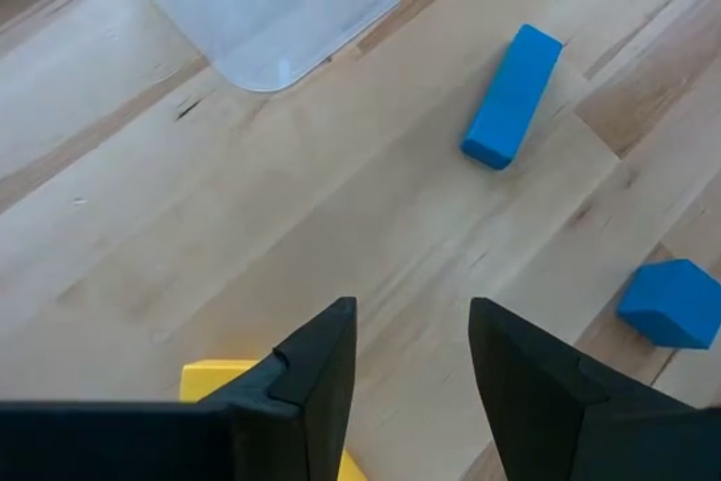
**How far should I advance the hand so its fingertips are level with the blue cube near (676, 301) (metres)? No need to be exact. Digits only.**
0.08

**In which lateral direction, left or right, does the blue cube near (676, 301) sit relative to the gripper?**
right

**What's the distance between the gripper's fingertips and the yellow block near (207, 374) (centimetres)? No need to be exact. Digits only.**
9

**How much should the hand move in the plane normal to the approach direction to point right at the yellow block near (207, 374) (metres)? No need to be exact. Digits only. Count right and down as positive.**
(-0.07, 0.04)

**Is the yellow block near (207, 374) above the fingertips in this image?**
no

